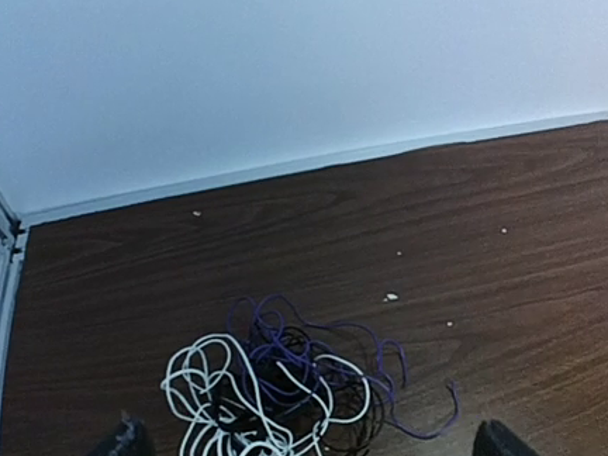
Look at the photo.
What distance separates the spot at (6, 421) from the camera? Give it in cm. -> 33.5 cm
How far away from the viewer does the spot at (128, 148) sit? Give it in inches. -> 19.0 in
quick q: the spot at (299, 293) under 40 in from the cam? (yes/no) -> Yes
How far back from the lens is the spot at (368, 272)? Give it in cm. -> 42.1 cm
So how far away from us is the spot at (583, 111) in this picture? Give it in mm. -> 568 mm
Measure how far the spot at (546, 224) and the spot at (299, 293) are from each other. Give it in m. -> 0.260 m
